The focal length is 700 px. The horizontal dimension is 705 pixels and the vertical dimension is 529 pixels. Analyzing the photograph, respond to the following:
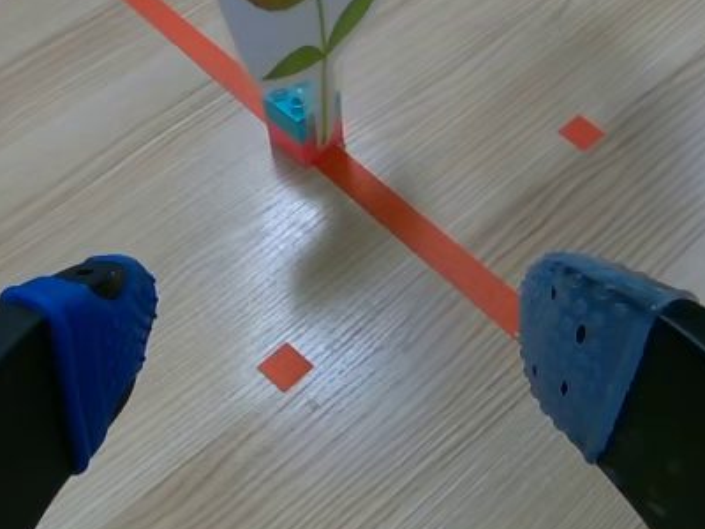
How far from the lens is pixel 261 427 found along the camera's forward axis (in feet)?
1.062

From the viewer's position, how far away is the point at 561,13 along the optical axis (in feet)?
1.521

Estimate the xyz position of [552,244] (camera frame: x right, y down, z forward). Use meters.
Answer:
(0.103, -0.011, 0.371)

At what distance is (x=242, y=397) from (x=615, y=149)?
24.8cm

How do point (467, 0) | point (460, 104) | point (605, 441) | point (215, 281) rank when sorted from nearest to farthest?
point (605, 441) → point (215, 281) → point (460, 104) → point (467, 0)

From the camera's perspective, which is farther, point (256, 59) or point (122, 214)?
point (122, 214)

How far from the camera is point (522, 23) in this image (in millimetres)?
461

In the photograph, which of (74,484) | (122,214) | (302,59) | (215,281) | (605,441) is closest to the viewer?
(605,441)

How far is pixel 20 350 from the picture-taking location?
88mm

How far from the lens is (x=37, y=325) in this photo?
9.2cm

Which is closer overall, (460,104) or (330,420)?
(330,420)

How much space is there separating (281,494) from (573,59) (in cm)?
31.4

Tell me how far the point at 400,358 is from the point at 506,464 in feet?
0.221

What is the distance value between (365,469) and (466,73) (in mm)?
255

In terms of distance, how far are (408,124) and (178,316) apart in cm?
17.8

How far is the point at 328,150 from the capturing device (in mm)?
411

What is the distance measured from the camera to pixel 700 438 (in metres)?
0.092

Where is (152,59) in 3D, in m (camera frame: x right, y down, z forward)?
(-0.138, -0.141, 0.463)

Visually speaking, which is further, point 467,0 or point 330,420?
point 467,0

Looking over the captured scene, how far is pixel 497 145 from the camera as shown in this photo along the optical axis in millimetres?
407

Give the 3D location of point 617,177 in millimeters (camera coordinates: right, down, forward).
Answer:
(143, -48, 391)

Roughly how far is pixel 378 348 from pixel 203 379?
0.087m

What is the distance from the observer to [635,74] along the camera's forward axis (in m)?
0.431
